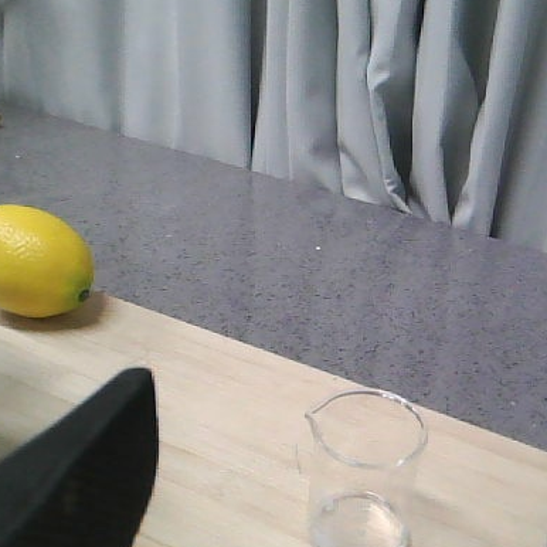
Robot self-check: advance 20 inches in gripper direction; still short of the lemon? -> No
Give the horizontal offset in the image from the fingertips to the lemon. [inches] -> 7.7 left
